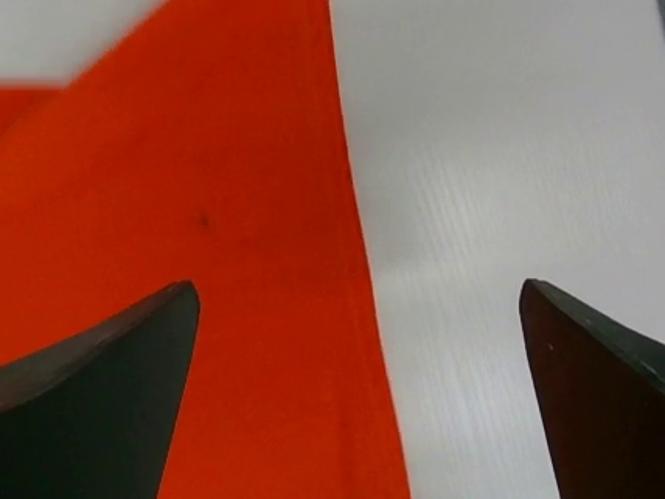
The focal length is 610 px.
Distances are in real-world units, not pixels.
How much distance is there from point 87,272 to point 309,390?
0.161 meters

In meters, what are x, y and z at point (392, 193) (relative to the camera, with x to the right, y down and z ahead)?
(0.038, -0.035, 0.382)

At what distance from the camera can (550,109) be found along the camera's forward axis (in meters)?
0.376

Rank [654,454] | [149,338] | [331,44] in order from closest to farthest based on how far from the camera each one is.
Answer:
[654,454] < [149,338] < [331,44]

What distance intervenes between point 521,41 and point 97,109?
0.269 meters

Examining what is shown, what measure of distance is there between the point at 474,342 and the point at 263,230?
15.3cm

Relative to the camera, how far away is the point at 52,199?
15.40 inches

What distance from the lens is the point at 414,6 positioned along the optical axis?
371mm

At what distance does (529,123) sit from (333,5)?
144mm

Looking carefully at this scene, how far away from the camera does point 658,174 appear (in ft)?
1.251

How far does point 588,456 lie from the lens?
0.106 metres

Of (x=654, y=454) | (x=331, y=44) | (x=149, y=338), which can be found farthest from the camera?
(x=331, y=44)

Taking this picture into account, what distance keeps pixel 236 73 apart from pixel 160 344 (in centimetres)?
28.1

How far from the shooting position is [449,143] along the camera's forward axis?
1.241 ft

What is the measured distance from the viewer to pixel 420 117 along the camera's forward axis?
377 millimetres

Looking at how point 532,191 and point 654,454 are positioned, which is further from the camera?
point 532,191

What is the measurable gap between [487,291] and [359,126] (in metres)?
0.133

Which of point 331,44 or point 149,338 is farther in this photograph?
point 331,44

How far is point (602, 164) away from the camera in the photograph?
1.243 feet

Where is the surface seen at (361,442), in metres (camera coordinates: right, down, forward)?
(0.019, 0.125, 0.399)

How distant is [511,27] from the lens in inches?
14.62

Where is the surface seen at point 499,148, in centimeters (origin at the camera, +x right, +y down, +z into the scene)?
(10.6, -6.4, 37.8)
